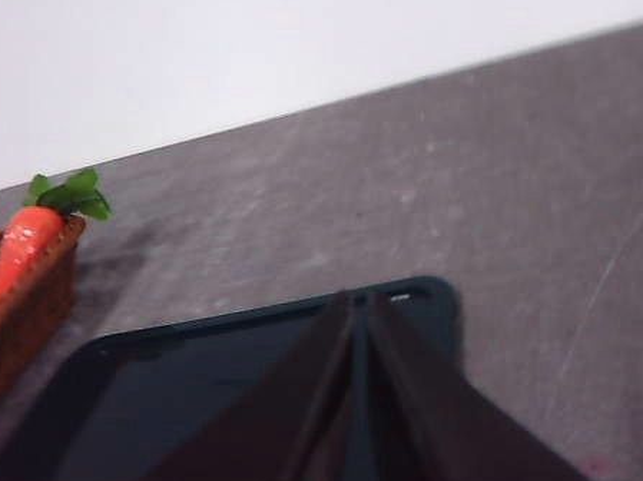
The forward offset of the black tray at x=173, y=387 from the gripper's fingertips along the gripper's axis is 201 mm.
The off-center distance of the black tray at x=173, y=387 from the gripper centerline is 108 mm left.
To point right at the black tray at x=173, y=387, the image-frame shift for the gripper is down.
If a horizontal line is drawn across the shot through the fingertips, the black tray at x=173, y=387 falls below it.
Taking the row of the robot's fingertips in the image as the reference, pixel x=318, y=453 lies below it.
